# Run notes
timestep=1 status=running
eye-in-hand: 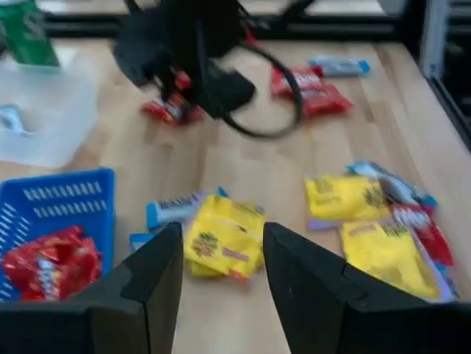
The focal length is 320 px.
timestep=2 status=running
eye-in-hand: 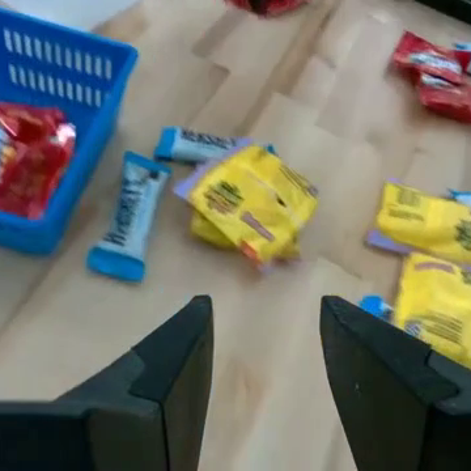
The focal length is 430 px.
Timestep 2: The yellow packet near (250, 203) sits 16.5 cm from the gripper's fingertips.
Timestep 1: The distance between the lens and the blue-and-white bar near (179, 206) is 33.5 cm.
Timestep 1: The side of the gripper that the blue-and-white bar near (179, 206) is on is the left.
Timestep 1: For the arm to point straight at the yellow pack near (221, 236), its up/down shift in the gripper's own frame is 9.2 cm down.
